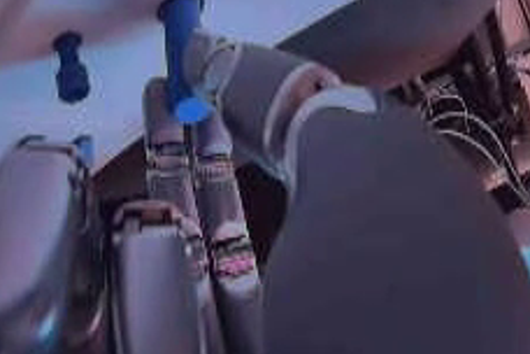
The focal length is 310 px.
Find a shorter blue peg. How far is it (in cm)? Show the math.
Location: (70, 66)
Opposite edges: (68, 34), (75, 103)
Apparent size = √((75 - 68)² + (103 - 34)²) = 69 px
Actual size ≈ 2.3 cm
Distance = focal length · actual size / apparent size = 310 · 2.3 / 69 = 10.3 cm
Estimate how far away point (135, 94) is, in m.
0.186
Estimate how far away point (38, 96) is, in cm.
12.7
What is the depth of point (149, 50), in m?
0.148
